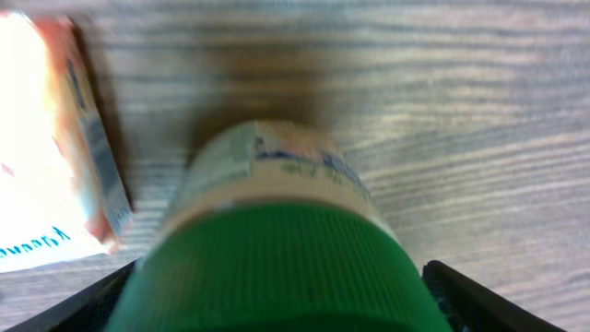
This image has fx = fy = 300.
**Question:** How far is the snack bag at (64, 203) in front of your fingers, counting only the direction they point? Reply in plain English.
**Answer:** Ignoring sideways offset, the snack bag at (64, 203) is ahead of the fingertips along the gripper's pointing direction by 0.5 cm.

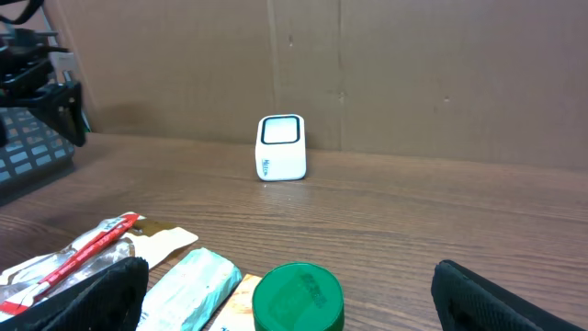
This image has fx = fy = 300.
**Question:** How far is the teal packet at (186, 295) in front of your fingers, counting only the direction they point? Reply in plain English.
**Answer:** Ignoring sideways offset, the teal packet at (186, 295) is ahead of the fingertips along the gripper's pointing direction by 13.9 cm.

